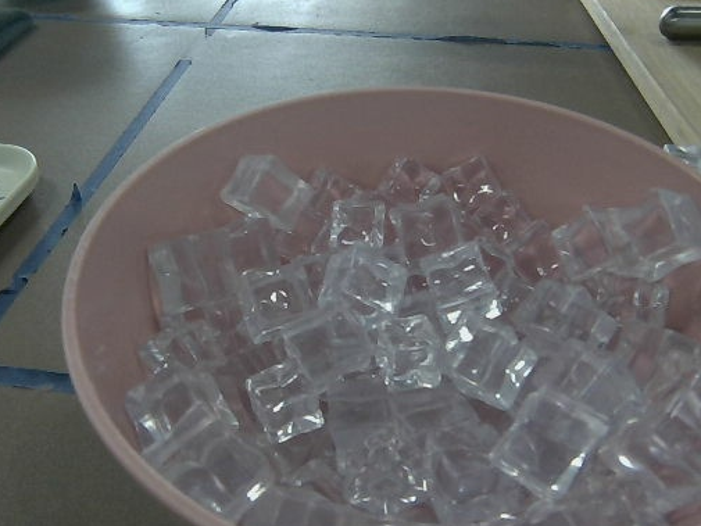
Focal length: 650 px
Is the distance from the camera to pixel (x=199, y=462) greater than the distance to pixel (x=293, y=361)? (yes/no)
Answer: no
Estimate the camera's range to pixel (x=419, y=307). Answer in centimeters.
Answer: 22.8 centimeters
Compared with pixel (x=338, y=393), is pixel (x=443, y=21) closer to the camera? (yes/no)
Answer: no
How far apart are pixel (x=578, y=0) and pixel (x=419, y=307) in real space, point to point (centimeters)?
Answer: 51.2 centimeters
